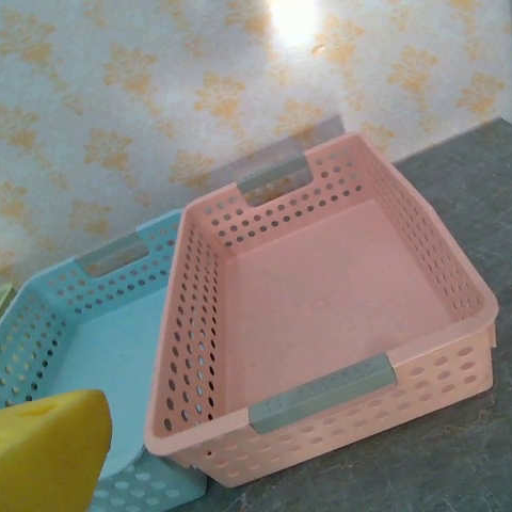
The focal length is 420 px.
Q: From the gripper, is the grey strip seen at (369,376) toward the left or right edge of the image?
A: Right
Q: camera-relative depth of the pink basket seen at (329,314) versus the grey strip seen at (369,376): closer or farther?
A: Farther
